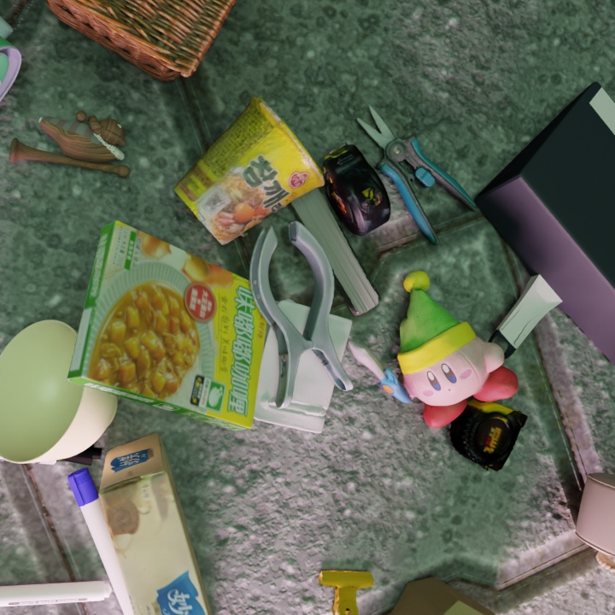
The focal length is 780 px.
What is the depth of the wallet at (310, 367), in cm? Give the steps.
Opposite edges: (303, 304), (270, 424)
Real span across the view ≈ 11.6 cm
Span in the image = √((303 - 270)² + (424 - 304)²) = 124 px
Depth = focal length × real span / span in the image = 780 × 11.6 / 124 = 73.0 cm
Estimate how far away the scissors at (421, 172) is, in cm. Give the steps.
Opposite edges: (370, 106), (435, 243)
Real span across the view ≈ 14.7 cm
Span in the image = √((435 - 370)² + (243 - 106)²) = 152 px
Depth = focal length × real span / span in the image = 780 × 14.7 / 152 = 75.4 cm
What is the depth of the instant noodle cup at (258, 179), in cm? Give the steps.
Opposite edges: (196, 217), (295, 134)
Real span across the view ≈ 11.4 cm
Span in the image = √((295 - 196)² + (217 - 134)²) = 129 px
Depth = focal length × real span / span in the image = 780 × 11.4 / 129 = 68.9 cm
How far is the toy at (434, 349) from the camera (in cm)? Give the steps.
Opposite edges: (402, 280), (517, 391)
Real span across the view ≈ 15.2 cm
Span in the image = √((517 - 402)² + (391 - 280)²) = 160 px
Depth = focal length × real span / span in the image = 780 × 15.2 / 160 = 74.1 cm
